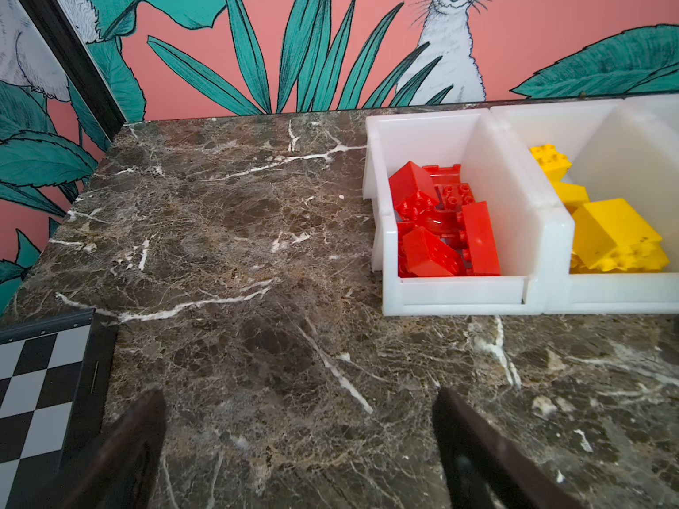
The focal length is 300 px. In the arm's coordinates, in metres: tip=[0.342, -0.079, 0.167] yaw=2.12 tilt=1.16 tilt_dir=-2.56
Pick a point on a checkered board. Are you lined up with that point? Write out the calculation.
Checkered board: at (8, 412)
Spot straight below the gripper: (309, 459)
Gap right in the picture ≈ -0.217 m
Gap up in the picture ≈ 0.027 m
Picture right, in the arm's axes = (cos(yaw), sin(yaw)) = (cos(2.12), sin(2.12)) = (-0.522, 0.853)
Picture up, in the arm's axes = (-sin(yaw), cos(yaw)) = (-0.853, -0.522)
Move = gap right × picture right + gap up × picture up = -0.217 × (-0.522, 0.853) + 0.027 × (-0.853, -0.522) = (0.090, -0.199) m
Goal = tip + move = (0.342, -0.079) + (0.090, -0.199) = (0.432, -0.278) m
Distance to move = √(0.090² + (-0.199)²) = 0.218 m
Lined up (within 0.02 m)? 0.218 ≥ 0.02, so no
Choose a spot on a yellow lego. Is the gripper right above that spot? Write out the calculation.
Yellow lego: at (553, 161)
Spot straight below the gripper: (309, 459)
Gap right in the picture ≈ 0.254 m
Gap up in the picture ≈ 0.217 m
Picture right, in the arm's axes = (cos(yaw), sin(yaw)) = (cos(2.12), sin(2.12)) = (-0.522, 0.853)
Picture up, in the arm's axes = (-sin(yaw), cos(yaw)) = (-0.853, -0.522)
Move = gap right × picture right + gap up × picture up = 0.254 × (-0.522, 0.853) + 0.217 × (-0.853, -0.522) = (-0.318, 0.103) m
Goal = tip + move = (0.342, -0.079) + (-0.318, 0.103) = (0.024, 0.024) m
Distance to move = √((-0.318)² + 0.103²) = 0.334 m
Lined up (within 0.02 m)? 0.334 ≥ 0.02, so no
